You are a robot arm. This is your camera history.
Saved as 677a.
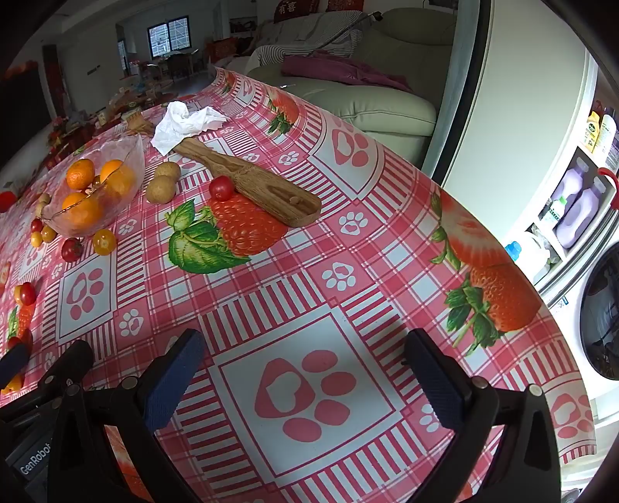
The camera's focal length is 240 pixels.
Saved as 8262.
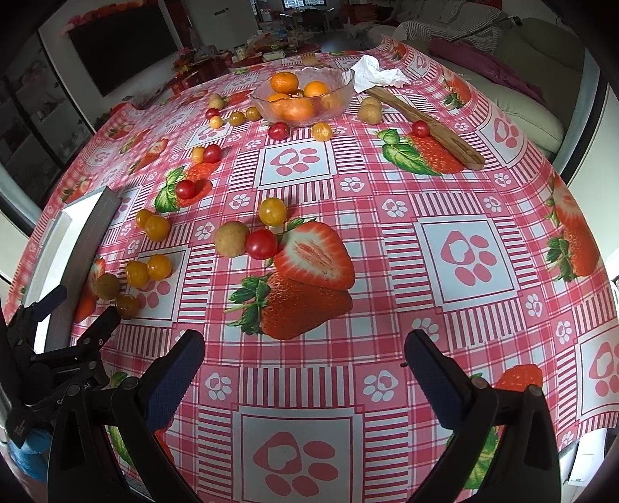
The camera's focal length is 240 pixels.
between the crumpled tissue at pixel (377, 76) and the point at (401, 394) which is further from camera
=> The crumpled tissue at pixel (377, 76).
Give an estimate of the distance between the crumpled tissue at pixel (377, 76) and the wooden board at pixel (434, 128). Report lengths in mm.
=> 142 mm.
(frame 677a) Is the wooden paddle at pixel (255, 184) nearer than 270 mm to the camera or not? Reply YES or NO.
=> YES.
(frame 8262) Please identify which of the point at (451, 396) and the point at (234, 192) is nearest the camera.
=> The point at (451, 396).
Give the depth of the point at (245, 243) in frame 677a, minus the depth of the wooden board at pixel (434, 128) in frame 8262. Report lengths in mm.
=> -51 mm.
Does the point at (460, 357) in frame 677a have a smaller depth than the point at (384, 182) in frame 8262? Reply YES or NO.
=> YES.
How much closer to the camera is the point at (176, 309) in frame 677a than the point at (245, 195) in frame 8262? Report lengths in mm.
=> 82 mm.
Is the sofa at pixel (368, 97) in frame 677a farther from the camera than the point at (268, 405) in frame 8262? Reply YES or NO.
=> YES.
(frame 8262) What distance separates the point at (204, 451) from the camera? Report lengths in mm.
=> 107 mm.
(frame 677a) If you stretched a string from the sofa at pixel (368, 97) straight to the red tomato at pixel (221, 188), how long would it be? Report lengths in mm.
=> 563 mm.
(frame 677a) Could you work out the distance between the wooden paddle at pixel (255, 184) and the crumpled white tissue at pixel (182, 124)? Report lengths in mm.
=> 158 mm.
